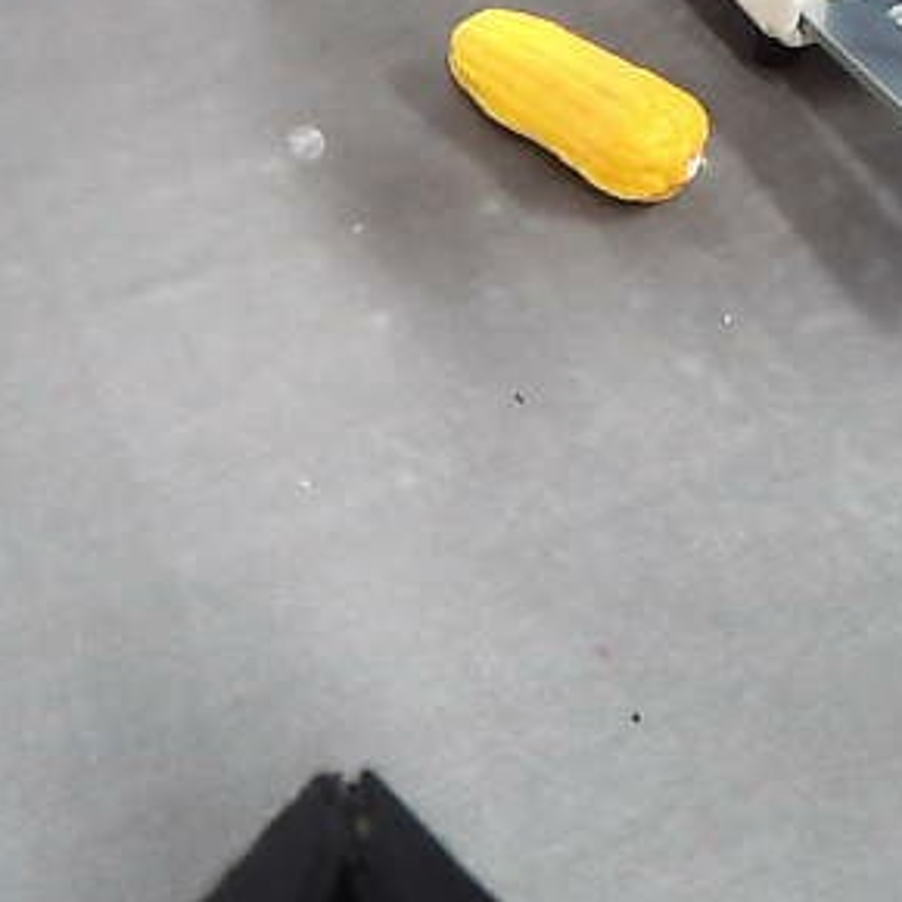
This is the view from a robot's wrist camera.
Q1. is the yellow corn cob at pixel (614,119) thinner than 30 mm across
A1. no

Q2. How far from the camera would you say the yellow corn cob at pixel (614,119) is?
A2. roughly 53.7 cm

